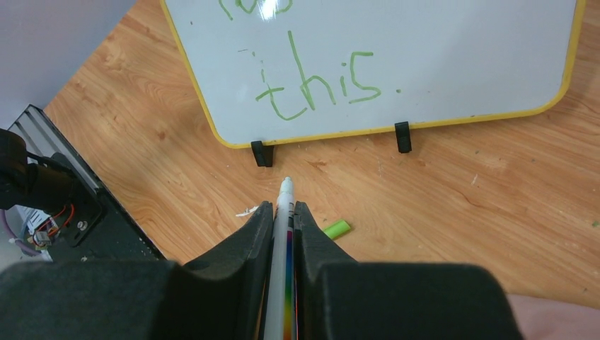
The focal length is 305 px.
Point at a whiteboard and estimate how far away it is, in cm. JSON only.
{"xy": [439, 49], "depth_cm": 26.0}
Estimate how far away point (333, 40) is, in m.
0.278
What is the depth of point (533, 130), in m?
0.286
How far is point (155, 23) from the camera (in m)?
0.597
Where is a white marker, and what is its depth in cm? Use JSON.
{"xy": [286, 190], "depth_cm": 16.1}
